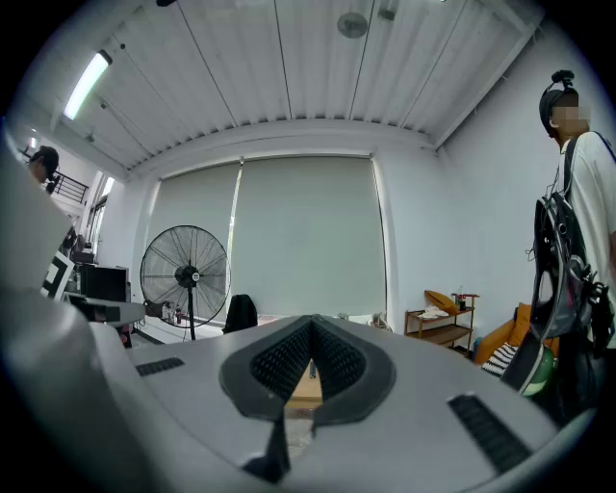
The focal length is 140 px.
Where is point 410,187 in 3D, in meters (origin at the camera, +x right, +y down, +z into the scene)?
(1.167, -0.695, 1.470)

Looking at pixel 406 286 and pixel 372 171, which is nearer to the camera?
pixel 406 286

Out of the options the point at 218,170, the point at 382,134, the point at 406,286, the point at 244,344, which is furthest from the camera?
the point at 218,170

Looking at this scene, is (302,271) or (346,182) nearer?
(302,271)

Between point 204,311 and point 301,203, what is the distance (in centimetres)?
166.1

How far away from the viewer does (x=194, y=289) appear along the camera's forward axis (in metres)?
0.980

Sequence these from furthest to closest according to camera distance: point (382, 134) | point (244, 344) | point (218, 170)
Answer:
point (218, 170) > point (382, 134) > point (244, 344)

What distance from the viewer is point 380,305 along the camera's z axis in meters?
1.427

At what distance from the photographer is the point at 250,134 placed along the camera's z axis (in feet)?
4.984

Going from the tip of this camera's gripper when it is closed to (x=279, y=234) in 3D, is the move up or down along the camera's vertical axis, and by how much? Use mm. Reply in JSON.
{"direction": "up", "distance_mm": 178}

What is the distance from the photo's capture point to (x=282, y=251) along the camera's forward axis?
1529 mm

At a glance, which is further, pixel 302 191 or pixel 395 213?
pixel 302 191

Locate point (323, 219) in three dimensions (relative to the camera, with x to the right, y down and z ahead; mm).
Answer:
(132, -297, 1590)

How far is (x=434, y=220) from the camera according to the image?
139.4 centimetres

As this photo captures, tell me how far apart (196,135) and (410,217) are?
3.055m

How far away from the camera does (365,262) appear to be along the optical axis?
1511mm

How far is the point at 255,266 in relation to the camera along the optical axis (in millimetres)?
1505

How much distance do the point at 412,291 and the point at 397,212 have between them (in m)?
0.826

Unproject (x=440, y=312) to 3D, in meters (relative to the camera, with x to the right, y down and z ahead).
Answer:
(1.110, 0.576, 0.954)

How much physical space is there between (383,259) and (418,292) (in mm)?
501

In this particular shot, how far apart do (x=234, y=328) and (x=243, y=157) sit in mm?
2098

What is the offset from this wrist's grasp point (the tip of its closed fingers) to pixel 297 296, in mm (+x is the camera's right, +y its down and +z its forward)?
(-137, 464, 1346)

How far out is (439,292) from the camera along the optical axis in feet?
4.074

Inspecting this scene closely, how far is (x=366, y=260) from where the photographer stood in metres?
1.515

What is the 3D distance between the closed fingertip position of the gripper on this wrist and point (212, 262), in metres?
1.217

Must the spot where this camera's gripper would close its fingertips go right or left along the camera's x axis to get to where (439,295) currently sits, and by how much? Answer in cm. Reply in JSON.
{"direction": "right", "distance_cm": 119.2}

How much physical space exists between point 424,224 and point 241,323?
2.163 m
